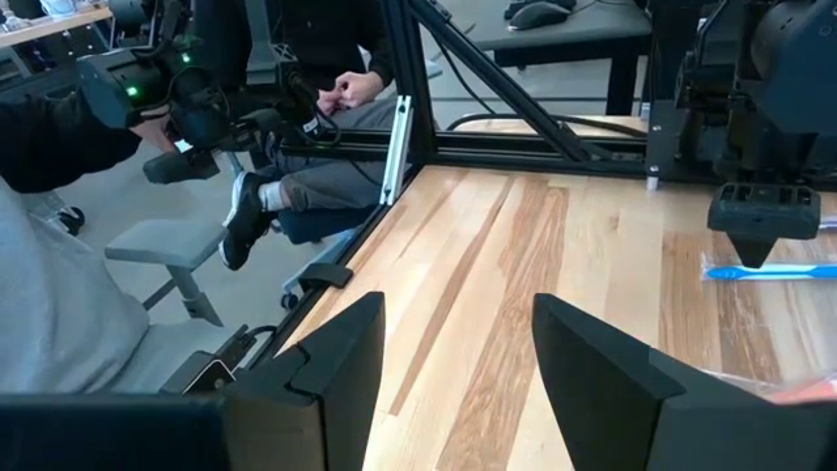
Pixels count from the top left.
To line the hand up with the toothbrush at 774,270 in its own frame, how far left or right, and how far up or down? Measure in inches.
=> right by 11.8, down by 4.0
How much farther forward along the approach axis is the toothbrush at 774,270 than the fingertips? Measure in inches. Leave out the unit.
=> 9.4
